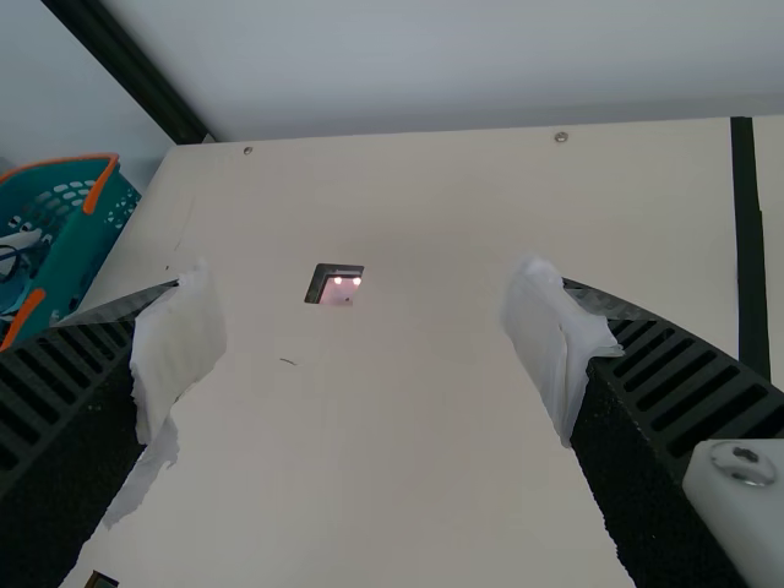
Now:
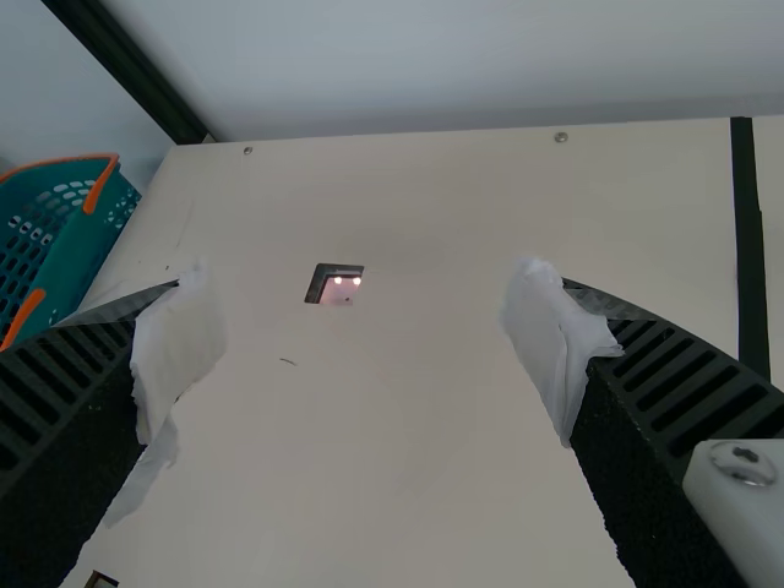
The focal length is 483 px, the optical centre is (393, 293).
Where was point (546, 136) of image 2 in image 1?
[547, 136]
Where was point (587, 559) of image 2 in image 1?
[587, 560]
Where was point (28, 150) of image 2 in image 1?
[28, 149]
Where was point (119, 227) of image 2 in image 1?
[119, 227]
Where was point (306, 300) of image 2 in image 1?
[306, 300]
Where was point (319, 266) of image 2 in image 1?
[318, 266]
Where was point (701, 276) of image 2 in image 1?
[701, 276]
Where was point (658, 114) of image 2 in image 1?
[658, 114]
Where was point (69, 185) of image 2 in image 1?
[69, 185]
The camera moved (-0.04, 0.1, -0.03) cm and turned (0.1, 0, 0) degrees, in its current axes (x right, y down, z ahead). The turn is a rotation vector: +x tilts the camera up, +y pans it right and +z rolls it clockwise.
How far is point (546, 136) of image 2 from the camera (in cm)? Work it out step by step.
In image 1: (547, 136)
Lens distortion: small
Without the rotation = (547, 136) rotated by (-0.1, 0, 0) degrees = (547, 137)
Shift in x = 547 - 546 = 1 px, too small to triangulate
Depth ≈ 53.9 cm
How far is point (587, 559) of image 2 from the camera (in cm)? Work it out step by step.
In image 1: (587, 560)
Lens distortion: small
Without the rotation = (587, 560) rotated by (-0.1, 0, 0) degrees = (587, 561)
Shift in y = 561 - 559 = 2 px, too small to triangulate
Depth ≈ 35.2 cm
